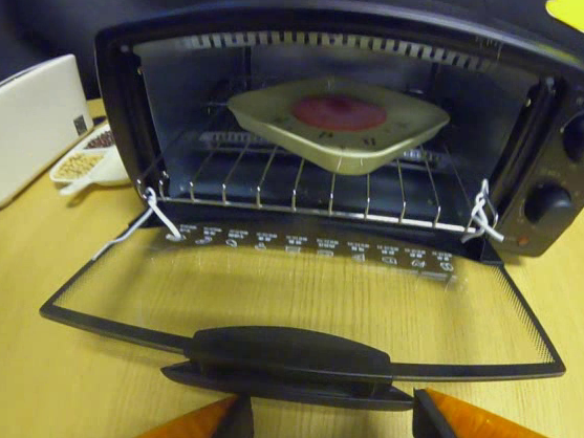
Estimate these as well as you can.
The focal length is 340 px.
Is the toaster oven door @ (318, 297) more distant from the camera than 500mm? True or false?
False
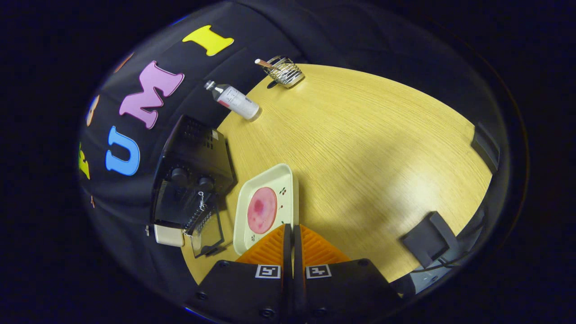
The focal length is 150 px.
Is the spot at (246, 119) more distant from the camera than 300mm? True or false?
True
